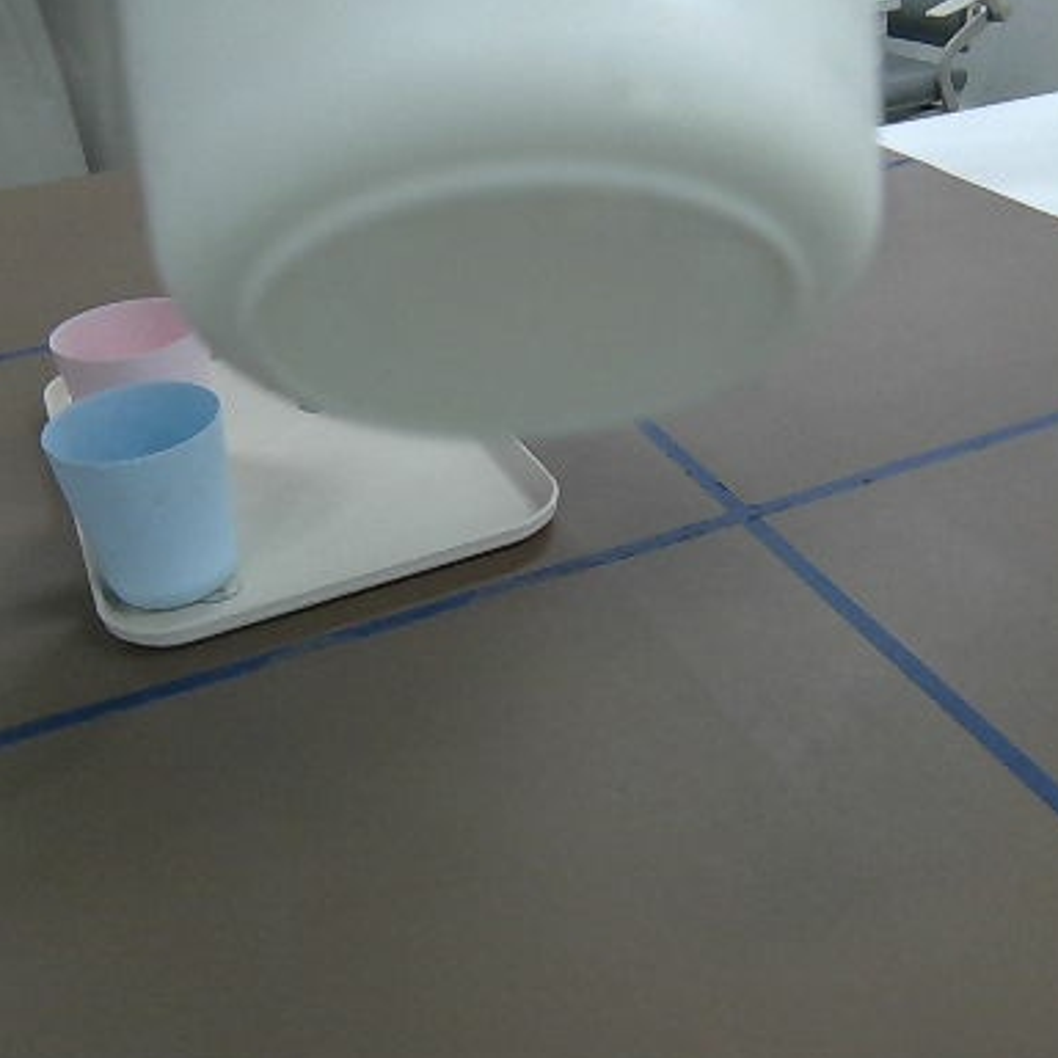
If the wrist rolled 180 degrees so the camera is upside down, would the white plastic cup at pixel 502,136 show up to the right or left of the pale-blue IKEA cup at pixel 172,494? Left.
If the image were flipped top-to-bottom, would the white plastic cup at pixel 502,136 lie to the left or right of the pale-blue IKEA cup at pixel 172,494? Right.
If the items were numbered upward starting from the bottom of the picture, which of the pale-blue IKEA cup at pixel 172,494 or the white plastic cup at pixel 502,136 gets the smaller number? The pale-blue IKEA cup.
If a portrait-mode effect kept the foreground crisp and blurred the background, which of the white plastic cup at pixel 502,136 or the pale-blue IKEA cup at pixel 172,494 would end up sharper? The white plastic cup.
Reading the photo as a north-up map, which of the pale-blue IKEA cup at pixel 172,494 or the white plastic cup at pixel 502,136 would you reach first when walking in from its southern edge? The pale-blue IKEA cup.
